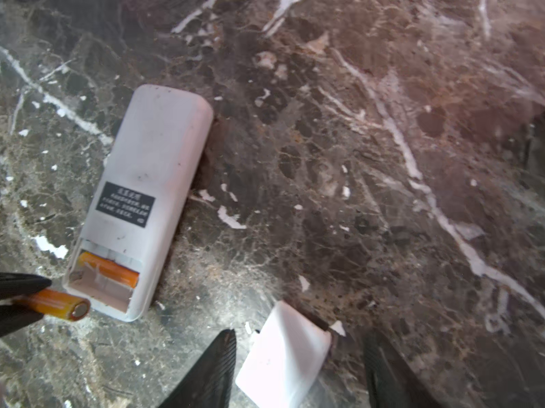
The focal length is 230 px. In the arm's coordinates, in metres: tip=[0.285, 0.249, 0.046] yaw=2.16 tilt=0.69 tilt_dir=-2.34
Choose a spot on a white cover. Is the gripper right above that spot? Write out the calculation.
White cover: at (284, 364)
Going straight down, the gripper lands at: (304, 324)
Offset right in the picture ≈ -0.011 m
Offset up in the picture ≈ -0.019 m
Picture right, in the arm's axes = (cos(yaw), sin(yaw)) = (cos(2.16), sin(2.16)) = (-0.556, 0.831)
Picture up, in the arm's axes = (-sin(yaw), cos(yaw)) = (-0.831, -0.556)
Move = offset right · picture right + offset up · picture up = -0.011 · (-0.556, 0.831) + (-0.019) · (-0.831, -0.556) = (0.022, 0.001) m
Goal = tip + move = (0.285, 0.249) + (0.022, 0.001) = (0.307, 0.250) m
Length of the move = √(0.022² + 0.001²) = 0.022 m
Lined up (within 0.02 m)? 0.022 ≥ 0.02, so no
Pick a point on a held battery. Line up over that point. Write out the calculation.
Held battery: at (57, 303)
Going straight down, the gripper lands at: (304, 324)
Offset right in the picture ≈ -0.117 m
Offset up in the picture ≈ 0.012 m
Picture right, in the arm's axes = (cos(yaw), sin(yaw)) = (cos(2.16), sin(2.16)) = (-0.556, 0.831)
Picture up, in the arm's axes = (-sin(yaw), cos(yaw)) = (-0.831, -0.556)
Move = offset right · picture right + offset up · picture up = -0.117 · (-0.556, 0.831) + 0.012 · (-0.831, -0.556) = (0.055, -0.104) m
Goal = tip + move = (0.285, 0.249) + (0.055, -0.104) = (0.340, 0.145) m
Length of the move = √(0.055² + (-0.104)²) = 0.118 m
Lined up to begin with (within 0.02 m)? 0.118 ≥ 0.02, so no
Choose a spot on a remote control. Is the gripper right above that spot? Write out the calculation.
Remote control: at (157, 148)
Going straight down, the gripper lands at: (304, 324)
Offset right in the picture ≈ -0.088 m
Offset up in the picture ≈ 0.094 m
Picture right, in the arm's axes = (cos(yaw), sin(yaw)) = (cos(2.16), sin(2.16)) = (-0.556, 0.831)
Picture up, in the arm's axes = (-sin(yaw), cos(yaw)) = (-0.831, -0.556)
Move = offset right · picture right + offset up · picture up = -0.088 · (-0.556, 0.831) + 0.094 · (-0.831, -0.556) = (-0.029, -0.125) m
Goal = tip + move = (0.285, 0.249) + (-0.029, -0.125) = (0.256, 0.124) m
Length of the move = √((-0.029)² + (-0.125)²) = 0.128 m
Lined up (within 0.02 m)? 0.128 ≥ 0.02, so no
